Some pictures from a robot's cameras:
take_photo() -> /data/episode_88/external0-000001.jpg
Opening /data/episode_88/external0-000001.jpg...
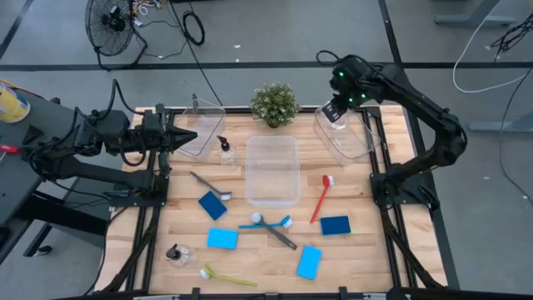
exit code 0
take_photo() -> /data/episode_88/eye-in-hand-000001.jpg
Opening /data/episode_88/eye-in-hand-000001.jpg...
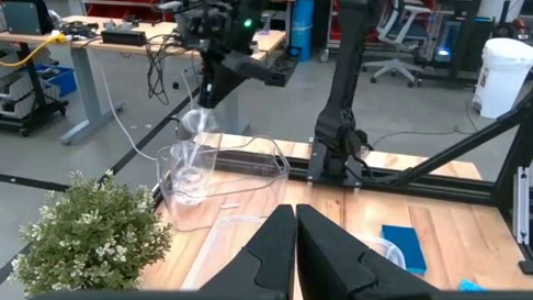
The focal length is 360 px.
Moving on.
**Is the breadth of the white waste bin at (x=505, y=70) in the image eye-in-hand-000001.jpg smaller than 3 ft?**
yes

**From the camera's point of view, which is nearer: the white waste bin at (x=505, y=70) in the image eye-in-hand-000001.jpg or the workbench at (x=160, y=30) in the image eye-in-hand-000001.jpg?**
the workbench

